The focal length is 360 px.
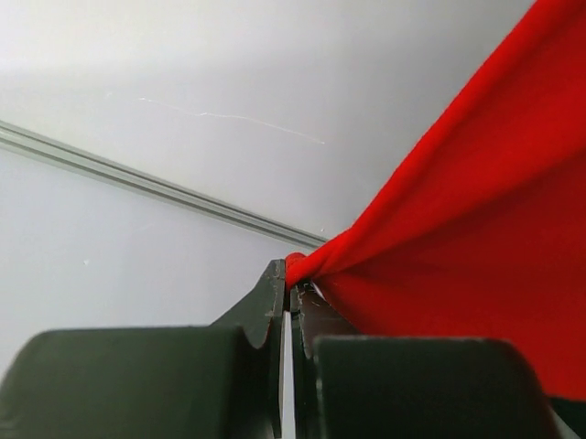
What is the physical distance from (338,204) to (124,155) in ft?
1.579

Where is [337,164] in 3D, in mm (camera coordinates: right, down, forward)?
(96, -131, 797)

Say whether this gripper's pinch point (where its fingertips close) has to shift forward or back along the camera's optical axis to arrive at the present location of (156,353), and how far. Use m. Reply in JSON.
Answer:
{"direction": "back", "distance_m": 0.117}

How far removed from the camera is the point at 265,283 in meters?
0.113

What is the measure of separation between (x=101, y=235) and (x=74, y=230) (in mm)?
37

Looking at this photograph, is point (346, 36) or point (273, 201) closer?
point (346, 36)

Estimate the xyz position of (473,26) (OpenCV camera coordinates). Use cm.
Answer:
(34.3, -37.6, 67.4)

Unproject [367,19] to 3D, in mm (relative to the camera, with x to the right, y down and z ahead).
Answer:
(127, -354, 616)

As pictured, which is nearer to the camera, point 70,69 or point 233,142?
point 70,69

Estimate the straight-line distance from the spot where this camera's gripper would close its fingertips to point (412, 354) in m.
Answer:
0.118

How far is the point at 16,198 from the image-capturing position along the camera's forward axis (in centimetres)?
51.6

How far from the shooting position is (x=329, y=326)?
8.0 cm

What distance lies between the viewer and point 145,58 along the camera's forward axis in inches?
22.25

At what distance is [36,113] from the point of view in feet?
1.882

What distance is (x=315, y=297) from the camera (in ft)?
0.331

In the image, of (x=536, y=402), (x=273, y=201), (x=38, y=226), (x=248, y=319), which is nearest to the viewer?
(x=536, y=402)

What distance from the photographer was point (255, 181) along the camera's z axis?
2.522 feet

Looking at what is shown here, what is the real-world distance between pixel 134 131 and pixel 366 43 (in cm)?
44.7

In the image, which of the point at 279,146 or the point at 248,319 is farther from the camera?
the point at 279,146

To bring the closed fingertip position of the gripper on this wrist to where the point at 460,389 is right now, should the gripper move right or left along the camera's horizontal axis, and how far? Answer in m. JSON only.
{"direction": "right", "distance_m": 0.016}

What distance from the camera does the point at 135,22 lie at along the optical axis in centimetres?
53.2

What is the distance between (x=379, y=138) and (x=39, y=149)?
0.642 m

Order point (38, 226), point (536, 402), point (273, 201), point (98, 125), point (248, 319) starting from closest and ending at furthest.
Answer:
1. point (536, 402)
2. point (248, 319)
3. point (38, 226)
4. point (98, 125)
5. point (273, 201)

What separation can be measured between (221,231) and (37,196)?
1.038ft

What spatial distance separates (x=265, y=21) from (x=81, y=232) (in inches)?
17.43

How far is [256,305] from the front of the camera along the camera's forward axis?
0.306 ft

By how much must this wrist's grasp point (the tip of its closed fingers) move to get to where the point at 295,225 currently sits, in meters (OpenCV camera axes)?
(0.004, -0.013, 0.731)
